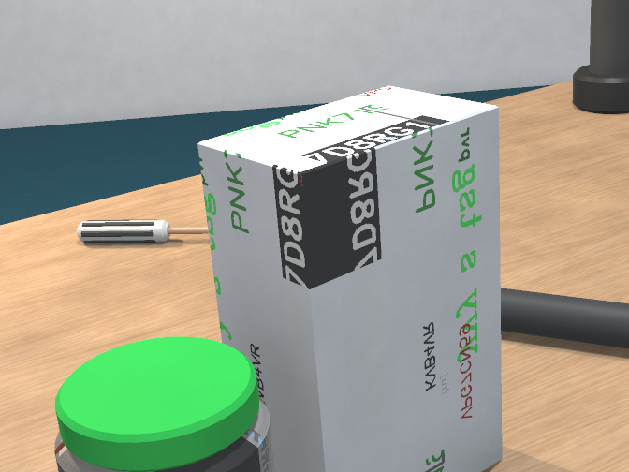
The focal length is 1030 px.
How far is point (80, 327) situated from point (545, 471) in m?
0.31

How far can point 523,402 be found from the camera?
0.53m

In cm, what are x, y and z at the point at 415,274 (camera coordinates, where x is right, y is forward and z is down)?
(4.0, 41.1, 1.6)

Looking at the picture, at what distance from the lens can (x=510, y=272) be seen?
67.7 centimetres

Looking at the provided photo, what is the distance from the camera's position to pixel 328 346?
1.276 ft

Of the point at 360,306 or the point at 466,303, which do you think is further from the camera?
the point at 466,303

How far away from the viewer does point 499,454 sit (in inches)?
18.92

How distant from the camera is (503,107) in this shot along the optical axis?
1046 mm

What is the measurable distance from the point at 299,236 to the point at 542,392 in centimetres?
22.1

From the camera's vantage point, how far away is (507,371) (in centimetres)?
55.9

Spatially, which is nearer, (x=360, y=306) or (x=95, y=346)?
(x=360, y=306)

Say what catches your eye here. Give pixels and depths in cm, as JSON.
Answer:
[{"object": "box", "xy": [365, 279], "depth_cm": 39.3}, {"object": "jar", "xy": [164, 411], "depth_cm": 35.1}, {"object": "screwdriver", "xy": [131, 230], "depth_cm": 76.7}]

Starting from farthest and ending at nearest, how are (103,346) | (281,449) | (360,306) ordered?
(103,346) → (281,449) → (360,306)

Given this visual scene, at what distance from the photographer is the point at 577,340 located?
0.57 meters

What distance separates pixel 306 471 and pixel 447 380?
74mm

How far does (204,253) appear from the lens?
0.75 metres

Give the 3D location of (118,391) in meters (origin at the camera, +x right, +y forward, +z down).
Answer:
(-0.070, 0.365, 0.056)

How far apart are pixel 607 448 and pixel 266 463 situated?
7.64 inches
